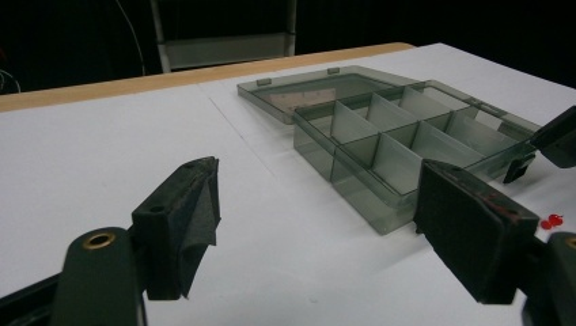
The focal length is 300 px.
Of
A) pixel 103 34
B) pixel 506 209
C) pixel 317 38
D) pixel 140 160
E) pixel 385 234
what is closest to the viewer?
pixel 506 209

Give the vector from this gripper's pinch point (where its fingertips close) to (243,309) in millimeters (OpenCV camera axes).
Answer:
(-34, 74, 51)

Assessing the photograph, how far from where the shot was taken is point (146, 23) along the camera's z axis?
144.5 cm

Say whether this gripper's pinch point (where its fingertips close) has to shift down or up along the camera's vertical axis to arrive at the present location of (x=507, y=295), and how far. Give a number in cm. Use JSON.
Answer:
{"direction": "down", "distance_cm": 2.6}

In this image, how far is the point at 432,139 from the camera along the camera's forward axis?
0.258 meters

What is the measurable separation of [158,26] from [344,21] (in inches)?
37.29

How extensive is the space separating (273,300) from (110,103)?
30.7 centimetres

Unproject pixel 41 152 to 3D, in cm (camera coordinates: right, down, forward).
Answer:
(-22.3, -1.0, 26.4)

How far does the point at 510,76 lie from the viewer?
48.9 centimetres

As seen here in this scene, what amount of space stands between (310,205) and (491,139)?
0.176m

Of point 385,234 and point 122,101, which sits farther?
point 122,101

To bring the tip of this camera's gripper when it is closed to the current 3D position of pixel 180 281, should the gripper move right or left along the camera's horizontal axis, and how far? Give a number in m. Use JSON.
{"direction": "left", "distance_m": 0.035}

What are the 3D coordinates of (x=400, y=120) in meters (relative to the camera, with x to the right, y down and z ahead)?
(0.108, -0.042, 0.285)

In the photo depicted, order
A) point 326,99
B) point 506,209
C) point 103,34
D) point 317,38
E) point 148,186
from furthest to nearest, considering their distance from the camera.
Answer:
point 317,38
point 103,34
point 326,99
point 148,186
point 506,209

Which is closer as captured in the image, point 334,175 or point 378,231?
point 378,231

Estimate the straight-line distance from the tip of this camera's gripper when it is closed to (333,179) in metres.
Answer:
0.135

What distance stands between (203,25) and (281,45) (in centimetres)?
46.5

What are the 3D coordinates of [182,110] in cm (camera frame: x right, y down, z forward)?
(-12.3, -6.1, 34.2)

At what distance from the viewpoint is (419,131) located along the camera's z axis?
0.879 ft

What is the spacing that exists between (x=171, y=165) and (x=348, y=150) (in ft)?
0.504

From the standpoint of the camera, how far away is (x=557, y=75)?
788mm

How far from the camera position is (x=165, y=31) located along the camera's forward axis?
1.507 m

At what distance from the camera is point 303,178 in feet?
0.845

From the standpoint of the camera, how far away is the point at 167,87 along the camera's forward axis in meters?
0.392

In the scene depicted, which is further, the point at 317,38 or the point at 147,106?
the point at 317,38

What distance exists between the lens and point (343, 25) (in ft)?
5.110
